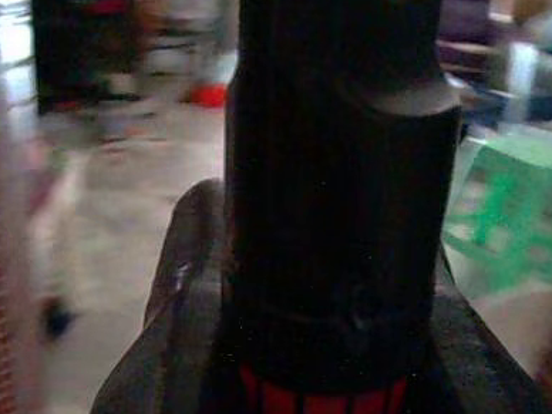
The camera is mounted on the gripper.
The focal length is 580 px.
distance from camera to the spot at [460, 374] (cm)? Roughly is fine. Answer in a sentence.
The camera is separated from the spot at [460, 374] by 6 cm.
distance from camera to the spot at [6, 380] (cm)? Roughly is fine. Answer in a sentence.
The camera is separated from the spot at [6, 380] by 70 cm.
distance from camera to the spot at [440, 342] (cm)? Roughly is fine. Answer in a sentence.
The camera is separated from the spot at [440, 342] by 6 cm.
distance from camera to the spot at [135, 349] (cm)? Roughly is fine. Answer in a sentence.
The camera is separated from the spot at [135, 349] by 7 cm.
